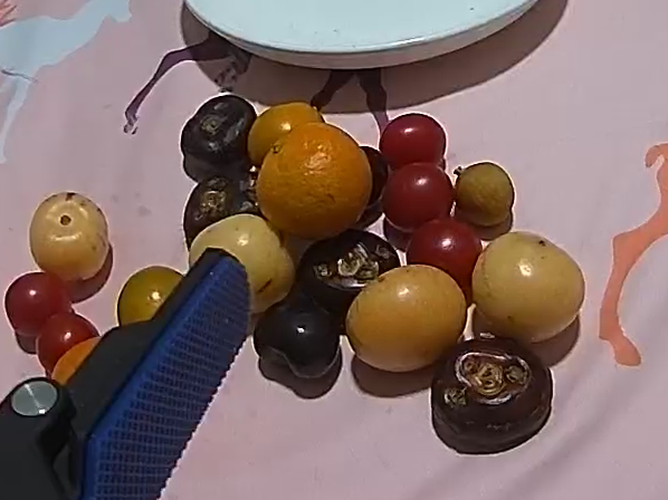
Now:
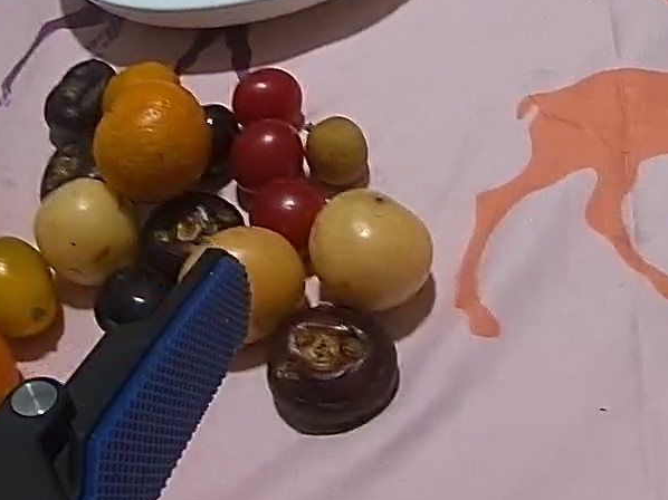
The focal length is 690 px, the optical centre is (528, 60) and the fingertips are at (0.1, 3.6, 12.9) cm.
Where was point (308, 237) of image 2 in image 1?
[471, 275]
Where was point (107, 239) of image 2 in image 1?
[270, 272]
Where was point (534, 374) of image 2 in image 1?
out of view
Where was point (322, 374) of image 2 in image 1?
[489, 399]
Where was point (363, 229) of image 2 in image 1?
[527, 269]
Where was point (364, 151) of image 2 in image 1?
[511, 195]
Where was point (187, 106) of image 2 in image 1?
[351, 150]
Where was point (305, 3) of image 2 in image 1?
[438, 51]
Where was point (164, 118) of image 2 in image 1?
[334, 162]
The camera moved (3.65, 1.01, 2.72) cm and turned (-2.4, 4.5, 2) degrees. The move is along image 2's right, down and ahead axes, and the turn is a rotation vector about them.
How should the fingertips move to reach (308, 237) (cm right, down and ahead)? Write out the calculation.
Match in image 1: (471, 275)
Lens distortion: too large to triangulate
Depth by eye ≈ 22.6 cm
Right of the camera ≈ -7.6 cm
Down from the camera ≈ 6.1 cm
From the fingertips = (right, down, depth) - fingertips = (-7.6, 6.1, 22.6) - (0.1, 3.6, 12.9) = (-7.7, 2.5, 9.7) cm
If I closed now, would that point be between the fingertips? no
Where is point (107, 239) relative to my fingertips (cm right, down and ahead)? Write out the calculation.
Match in image 1: (270, 272)
Lens distortion: too large to triangulate
Depth by eye ≈ 20.7 cm
Right of the camera ≈ -15.0 cm
Down from the camera ≈ 6.4 cm
From the fingertips = (right, down, depth) - fingertips = (-15.0, 6.4, 20.7) - (0.1, 3.6, 12.9) = (-15.1, 2.8, 7.8) cm
If I closed now, would that point be between the fingertips? no
